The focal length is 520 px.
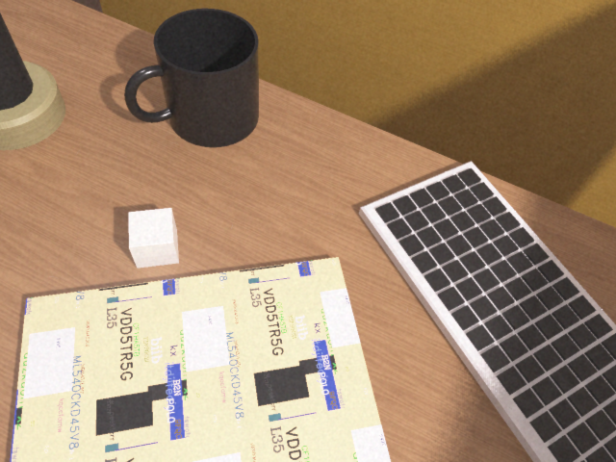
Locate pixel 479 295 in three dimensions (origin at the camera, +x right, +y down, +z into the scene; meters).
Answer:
(0.142, 0.053, 0.431)

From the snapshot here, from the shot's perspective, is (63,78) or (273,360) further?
(63,78)

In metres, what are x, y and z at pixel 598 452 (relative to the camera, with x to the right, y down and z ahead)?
(0.205, 0.157, 0.366)

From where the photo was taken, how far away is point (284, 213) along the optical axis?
479 mm

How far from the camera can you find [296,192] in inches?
19.38

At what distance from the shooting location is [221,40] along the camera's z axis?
51.4cm

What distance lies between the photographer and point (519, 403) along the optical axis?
38.1cm

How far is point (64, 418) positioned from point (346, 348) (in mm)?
201

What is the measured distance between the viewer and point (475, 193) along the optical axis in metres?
0.486

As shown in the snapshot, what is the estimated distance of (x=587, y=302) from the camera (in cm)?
43.1

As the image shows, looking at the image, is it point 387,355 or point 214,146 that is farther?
point 214,146

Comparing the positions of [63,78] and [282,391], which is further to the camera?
[63,78]

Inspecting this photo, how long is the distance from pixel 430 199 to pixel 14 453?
0.373 metres

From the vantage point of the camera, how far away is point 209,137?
50.2 centimetres

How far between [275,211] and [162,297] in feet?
0.424

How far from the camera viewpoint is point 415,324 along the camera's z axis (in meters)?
0.428

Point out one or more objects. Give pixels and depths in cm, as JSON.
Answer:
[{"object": "mug", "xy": [204, 95], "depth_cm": 45.9}, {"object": "cube", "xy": [153, 238], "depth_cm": 41.5}, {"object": "keyboard", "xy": [531, 329], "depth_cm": 41.4}]

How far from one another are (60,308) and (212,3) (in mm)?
764
